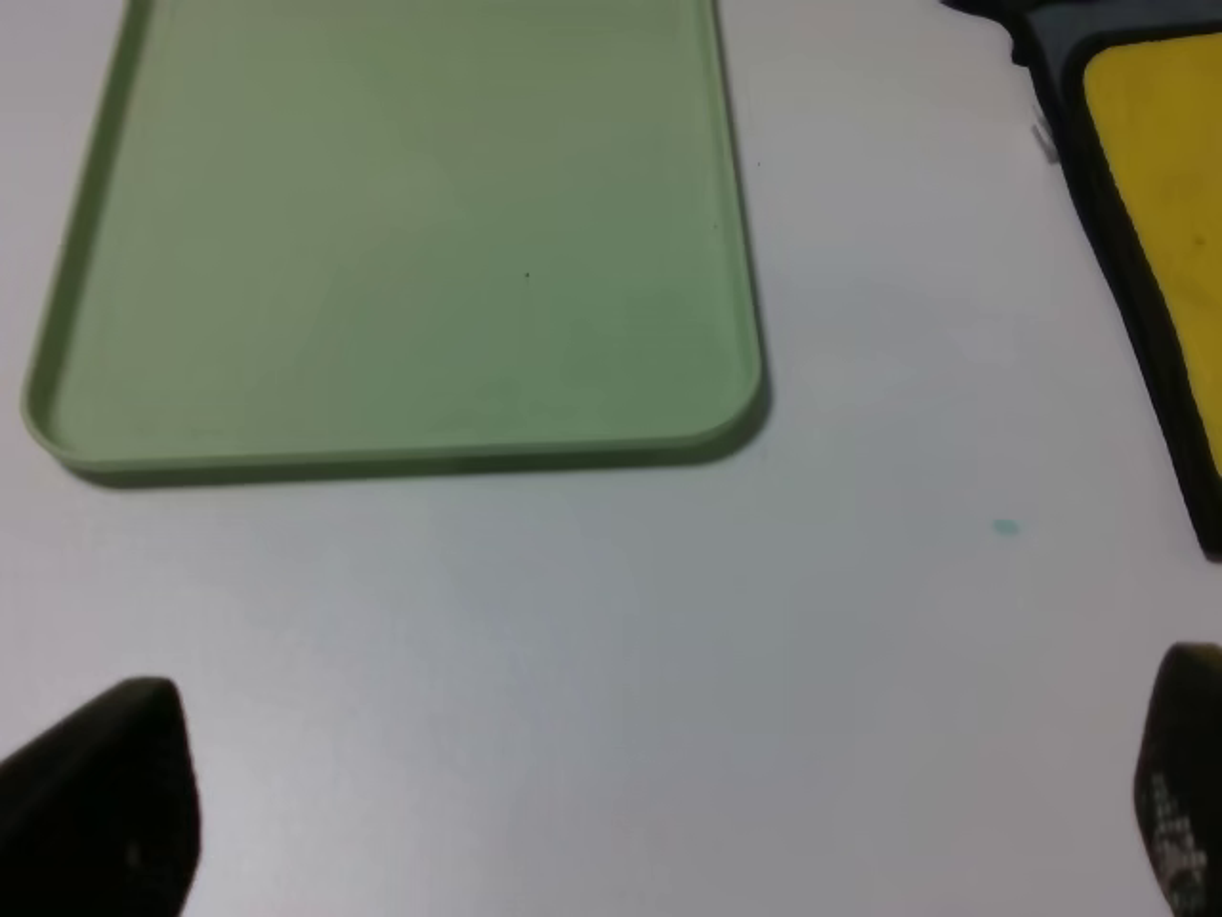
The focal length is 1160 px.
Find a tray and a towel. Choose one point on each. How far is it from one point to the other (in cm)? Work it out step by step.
Tray: at (401, 230), depth ≈ 45.8 cm
Towel: at (1159, 172), depth ≈ 45.7 cm
Difference across the image ≈ 29.7 cm
Depth difference = 45.8 - 45.7 = 0.1 cm
Straight-line distance = √(difference across the image² + depth difference²) = √(29.7² + 0.1²) = 29.7 cm
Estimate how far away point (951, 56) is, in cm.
50.3
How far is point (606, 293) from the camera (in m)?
0.44
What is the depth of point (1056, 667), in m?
0.36
